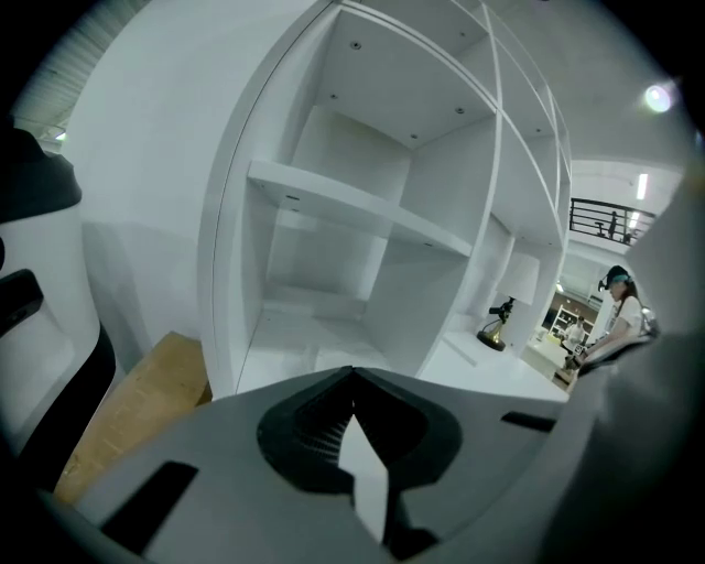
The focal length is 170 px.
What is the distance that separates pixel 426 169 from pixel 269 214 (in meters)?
0.32

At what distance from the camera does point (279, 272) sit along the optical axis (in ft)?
1.24

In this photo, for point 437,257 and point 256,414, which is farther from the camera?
point 437,257

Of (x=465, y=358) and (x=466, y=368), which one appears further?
(x=465, y=358)

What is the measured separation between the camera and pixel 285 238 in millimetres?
359

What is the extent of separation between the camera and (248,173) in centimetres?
9.6

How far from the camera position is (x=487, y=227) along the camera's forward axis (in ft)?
1.72

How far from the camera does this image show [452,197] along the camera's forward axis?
22.9 centimetres

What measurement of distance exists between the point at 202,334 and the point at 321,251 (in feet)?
1.01

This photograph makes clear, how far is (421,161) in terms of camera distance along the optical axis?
1.011ft

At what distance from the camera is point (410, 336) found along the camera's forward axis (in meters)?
0.27

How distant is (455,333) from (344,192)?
672 millimetres

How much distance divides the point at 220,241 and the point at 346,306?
34.6 centimetres

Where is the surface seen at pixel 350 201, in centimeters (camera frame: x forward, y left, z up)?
(12.5, -0.1, 6.6)

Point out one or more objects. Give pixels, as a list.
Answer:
- person (622,310)

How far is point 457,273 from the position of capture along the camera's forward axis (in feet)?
0.68

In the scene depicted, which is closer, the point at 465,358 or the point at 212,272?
the point at 212,272

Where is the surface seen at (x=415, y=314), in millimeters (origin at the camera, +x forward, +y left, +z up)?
(270, -113, -53)
